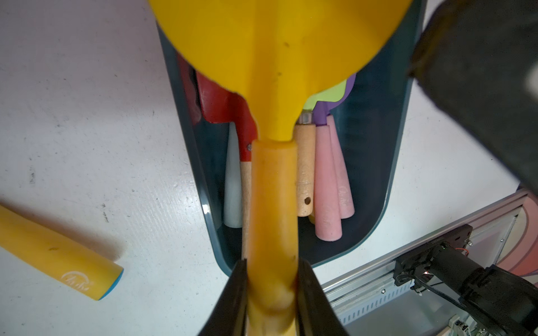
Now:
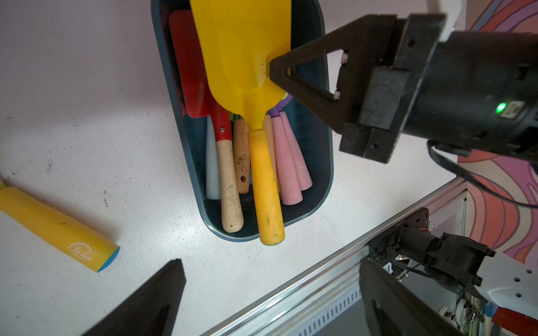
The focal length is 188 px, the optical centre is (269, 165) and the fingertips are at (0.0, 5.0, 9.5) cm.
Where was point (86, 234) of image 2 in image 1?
[83, 259]
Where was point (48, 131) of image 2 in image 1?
[24, 133]
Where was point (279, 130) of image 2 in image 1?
[323, 146]
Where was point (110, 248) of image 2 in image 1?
[112, 272]
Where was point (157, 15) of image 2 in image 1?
out of view
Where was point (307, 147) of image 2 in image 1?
[354, 162]
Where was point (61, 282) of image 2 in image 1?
[64, 294]
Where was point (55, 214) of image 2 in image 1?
[45, 234]
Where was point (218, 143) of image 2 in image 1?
[244, 165]
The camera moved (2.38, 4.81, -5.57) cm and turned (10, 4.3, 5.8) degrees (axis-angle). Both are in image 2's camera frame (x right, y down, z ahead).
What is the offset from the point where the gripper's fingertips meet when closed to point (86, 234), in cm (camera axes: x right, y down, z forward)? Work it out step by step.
Same point in image 1: (83, 259)
Lens distortion: small
With the camera's turn undone = (83, 259) rotated by (-10, -4.3, -5.8) degrees = (40, 340)
Shift in y = 340 - 234 = 106 px
Pixels from centre = 340 - 165 = 175 px
Depth = (focal length * move down - pixels from centre * move ahead) / shift = (188 * 4.81 - 175 * (-5.57)) / 106 = (904.28 - (-974.75)) / 106 = 1879.03 / 106 = 17.7 cm
Right of the camera: about -17.3 cm
Down from the camera: about 6.1 cm
Offset = (right, down, depth) - fingertips = (-17.3, 6.1, 17.7) - (0.0, 5.0, 9.5) = (-17.3, 1.1, 8.2) cm
Between the fingers? no
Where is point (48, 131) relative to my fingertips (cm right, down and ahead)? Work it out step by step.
Same point in image 1: (24, 133)
Lens distortion: small
With the camera's turn undone = (24, 133) rotated by (-10, -4.3, -5.8) degrees = (-18, 193)
Shift in x = -18 - 48 = -66 px
Pixels from centre = -18 - 269 = -287 px
Depth = (focal length * move right - pixels from centre * move ahead) / shift = (188 * 2.38 - (-287) * (-5.57)) / (-66) = (447.44 - 1598.59) / (-66) = -1151.15 / (-66) = 17.4 cm
Right of the camera: about -20.5 cm
Down from the camera: about -2.9 cm
Offset = (right, down, depth) - fingertips = (-20.5, -2.9, 17.4) - (0.0, 5.0, 9.5) = (-20.5, -7.9, 7.9) cm
Between the fingers? no
